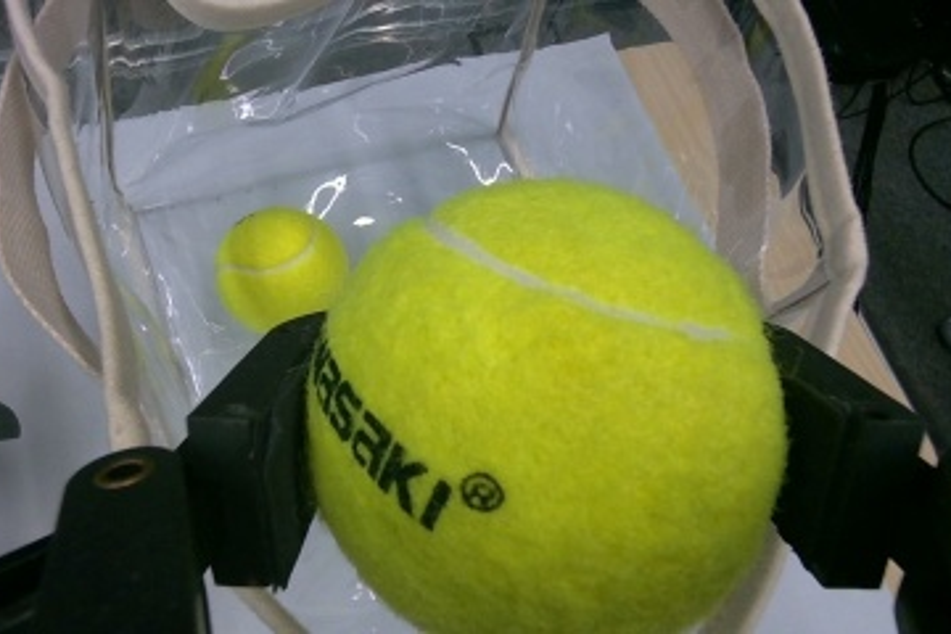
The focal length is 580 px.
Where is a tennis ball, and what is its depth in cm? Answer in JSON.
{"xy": [545, 418], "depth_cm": 6.0}
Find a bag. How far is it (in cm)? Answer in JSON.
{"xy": [344, 109], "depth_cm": 37.2}
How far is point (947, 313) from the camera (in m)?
1.18
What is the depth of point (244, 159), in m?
0.35
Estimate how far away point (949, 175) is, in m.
1.31
